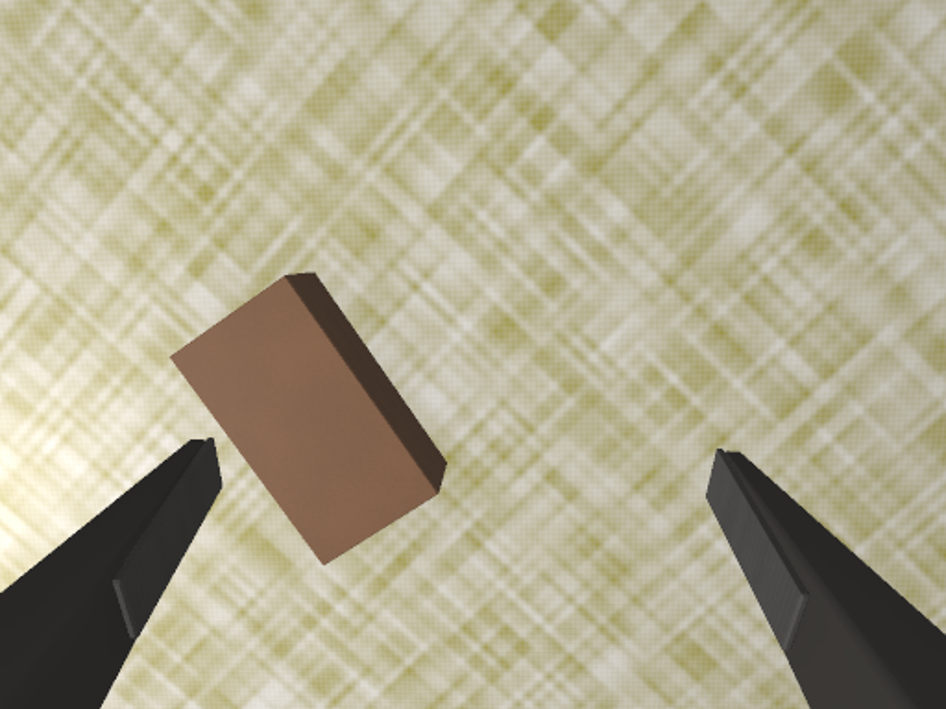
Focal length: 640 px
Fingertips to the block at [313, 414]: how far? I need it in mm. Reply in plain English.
I'd put it at 76 mm.

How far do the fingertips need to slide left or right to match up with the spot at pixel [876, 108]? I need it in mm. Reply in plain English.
112 mm right to line up with the spot at pixel [876, 108].

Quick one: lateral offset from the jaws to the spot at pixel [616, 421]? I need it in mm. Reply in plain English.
About 45 mm right.

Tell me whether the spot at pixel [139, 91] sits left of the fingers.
yes

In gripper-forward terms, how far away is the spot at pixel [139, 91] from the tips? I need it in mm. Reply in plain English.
Still 112 mm.

